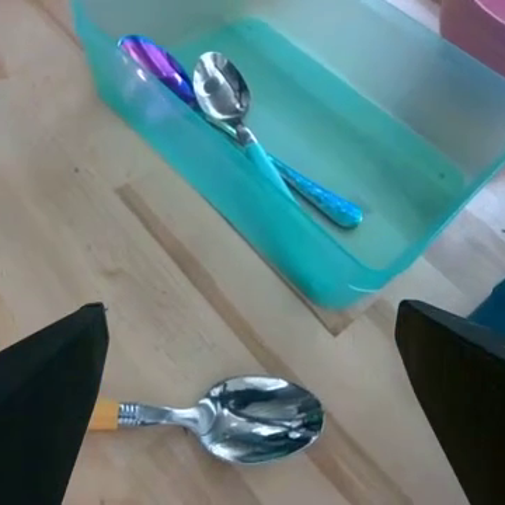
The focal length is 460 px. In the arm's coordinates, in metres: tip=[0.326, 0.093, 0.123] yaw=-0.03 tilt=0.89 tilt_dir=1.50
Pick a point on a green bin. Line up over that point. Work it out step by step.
Green bin: at (337, 281)
Spot straight below the gripper: (228, 420)
Error right in the image ~ 0.053 m
Error up in the image ~ 0.064 m
Image right, in the arm's axes = (cos(yaw), sin(yaw)) = (cos(-0.03), sin(-0.03)) = (1.000, -0.030)
Image up, in the arm's axes = (-sin(yaw), cos(yaw)) = (0.030, 1.000)
Move = error right * image right + error up * image up = 0.053 * (1.000, -0.030) + 0.064 * (0.030, 1.000) = (0.055, 0.062) m
Goal = tip + move = (0.326, 0.093) + (0.055, 0.062) = (0.381, 0.155) m
Distance to move = sqrt(0.055**2 + 0.062**2) = 0.083 m
Already lined up (within 0.02 m)? 0.083 >= 0.02, so no
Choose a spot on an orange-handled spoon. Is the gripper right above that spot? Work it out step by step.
Orange-handled spoon: at (244, 411)
Spot straight below the gripper: (228, 420)
Error right in the image ~ 0.008 m
Error up in the image ~ 0.004 m
Image right, in the arm's axes = (cos(yaw), sin(yaw)) = (cos(-0.03), sin(-0.03)) = (1.000, -0.030)
Image up, in the arm's axes = (-sin(yaw), cos(yaw)) = (0.030, 1.000)
Move = error right * image right + error up * image up = 0.008 * (1.000, -0.030) + 0.004 * (0.030, 1.000) = (0.008, 0.004) m
Goal = tip + move = (0.326, 0.093) + (0.008, 0.004) = (0.334, 0.097) m
Distance to move = sqrt(0.008**2 + 0.004**2) = 0.009 m
Lined up (within 0.02 m)? 0.009 < 0.02, so yes
